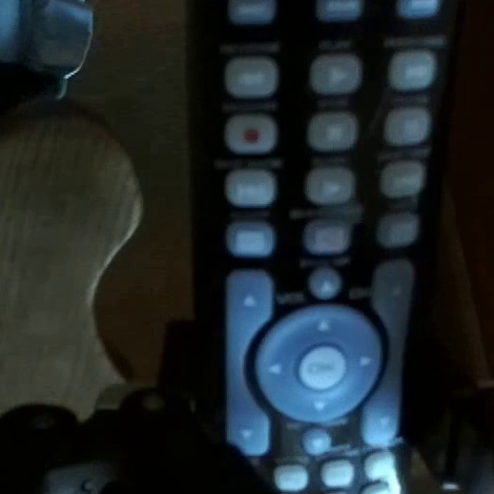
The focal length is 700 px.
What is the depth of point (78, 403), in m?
0.25
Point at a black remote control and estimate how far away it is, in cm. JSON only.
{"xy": [320, 0], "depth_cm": 11.7}
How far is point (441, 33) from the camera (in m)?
0.12
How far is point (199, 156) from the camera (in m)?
0.13
